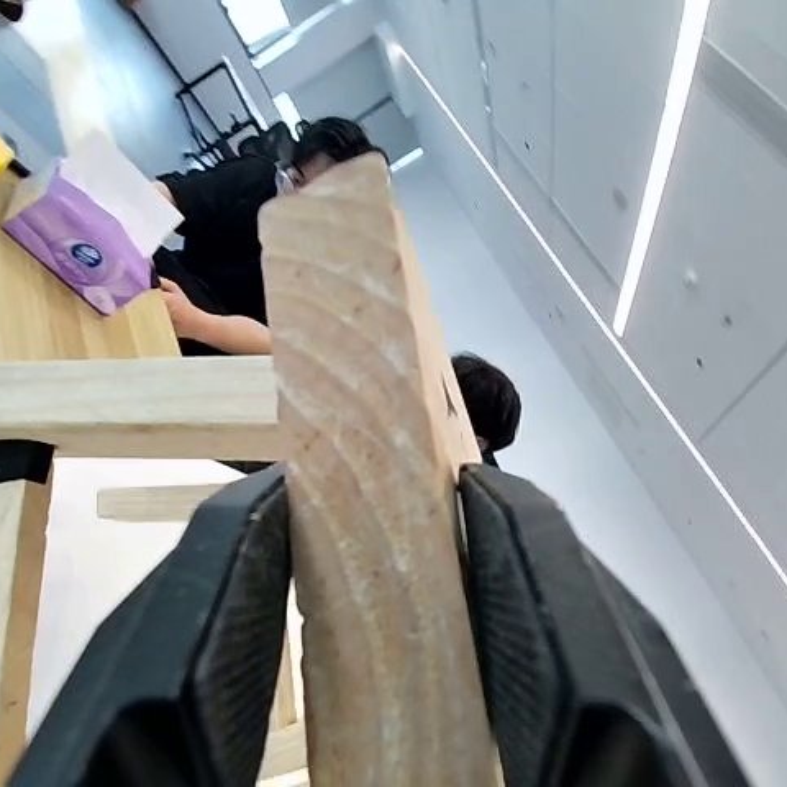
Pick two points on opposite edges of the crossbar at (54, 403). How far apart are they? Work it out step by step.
True size ≈ 2.3 cm
Opposite edges: (54, 363), (54, 443)
Size in the image = 443 - 363 = 80 px
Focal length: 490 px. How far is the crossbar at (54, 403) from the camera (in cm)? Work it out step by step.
Depth = focal length * true size / size in the image = 490 * 2.3 / 80 = 14.1 cm
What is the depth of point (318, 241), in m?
0.106
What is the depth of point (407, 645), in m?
0.079
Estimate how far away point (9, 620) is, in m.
0.127
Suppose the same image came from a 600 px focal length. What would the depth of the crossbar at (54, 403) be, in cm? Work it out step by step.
Depth = focal length * true size / size in the image = 600 * 2.3 / 80 = 17.2 cm
